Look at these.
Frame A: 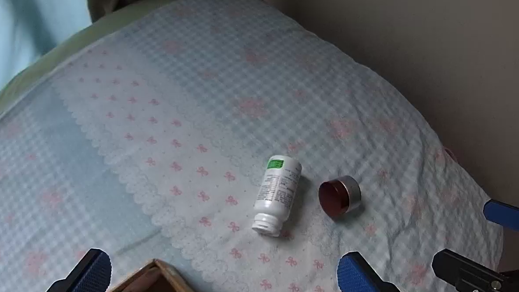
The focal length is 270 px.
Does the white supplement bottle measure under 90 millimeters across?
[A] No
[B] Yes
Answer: [B] Yes
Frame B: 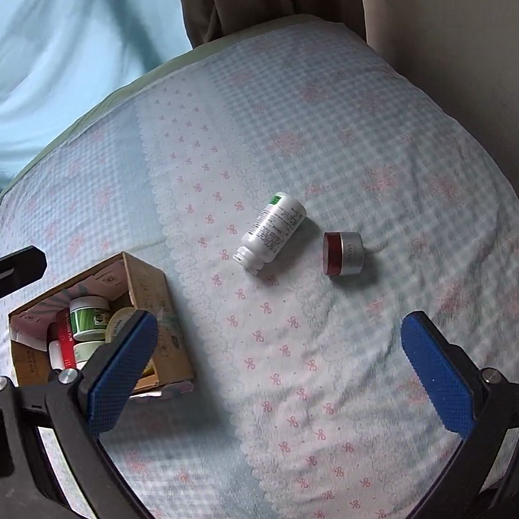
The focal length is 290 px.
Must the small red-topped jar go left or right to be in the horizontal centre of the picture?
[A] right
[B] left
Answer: [B] left
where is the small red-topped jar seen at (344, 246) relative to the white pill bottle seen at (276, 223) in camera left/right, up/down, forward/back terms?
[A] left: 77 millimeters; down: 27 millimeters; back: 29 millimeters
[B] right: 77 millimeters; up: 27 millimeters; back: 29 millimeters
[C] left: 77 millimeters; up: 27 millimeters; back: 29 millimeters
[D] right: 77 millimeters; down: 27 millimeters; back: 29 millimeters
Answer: [D] right: 77 millimeters; down: 27 millimeters; back: 29 millimeters
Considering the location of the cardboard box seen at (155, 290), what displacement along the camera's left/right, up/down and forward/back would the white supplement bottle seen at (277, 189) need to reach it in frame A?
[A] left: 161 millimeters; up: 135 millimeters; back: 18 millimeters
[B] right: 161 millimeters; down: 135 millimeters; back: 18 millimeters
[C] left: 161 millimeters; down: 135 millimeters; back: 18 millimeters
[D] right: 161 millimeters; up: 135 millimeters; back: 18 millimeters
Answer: [C] left: 161 millimeters; down: 135 millimeters; back: 18 millimeters
